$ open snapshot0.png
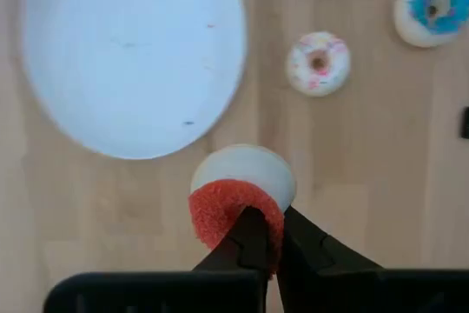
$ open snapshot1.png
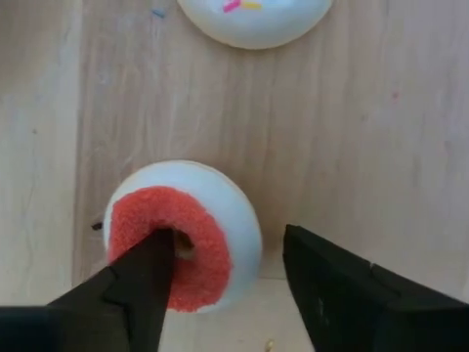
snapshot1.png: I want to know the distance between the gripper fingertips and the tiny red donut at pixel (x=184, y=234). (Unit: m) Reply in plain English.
Straight-line range from the fingertips to the tiny red donut at pixel (x=184, y=234): 0.022 m.

